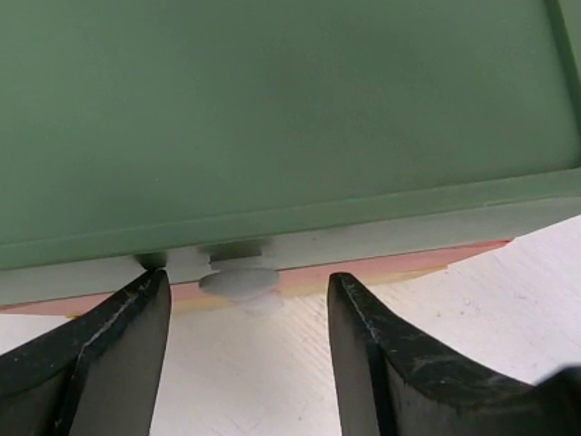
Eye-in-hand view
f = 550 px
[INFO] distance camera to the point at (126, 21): 0.125 m.
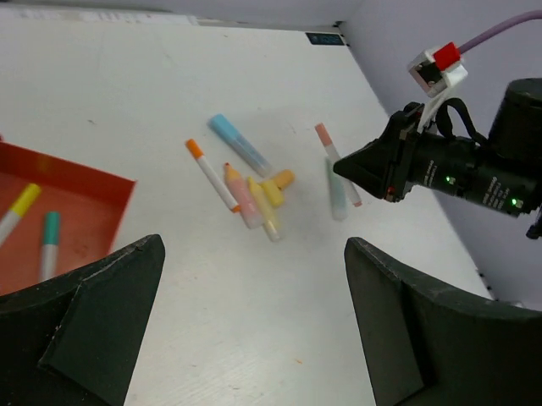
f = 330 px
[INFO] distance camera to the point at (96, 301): 0.094 m.
